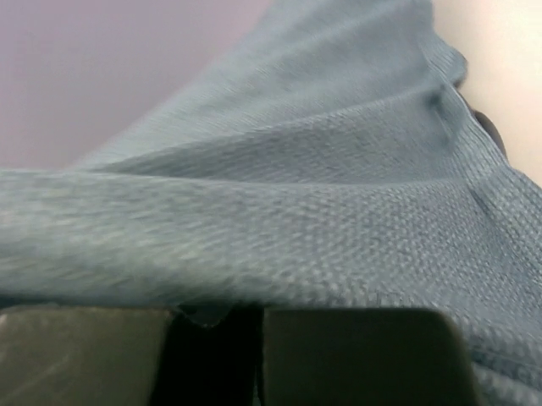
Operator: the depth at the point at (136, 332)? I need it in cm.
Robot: approximately 3.3 centimeters
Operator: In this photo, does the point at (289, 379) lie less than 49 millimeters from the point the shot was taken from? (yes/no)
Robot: yes
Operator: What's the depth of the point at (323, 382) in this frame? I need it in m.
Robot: approximately 0.030 meters
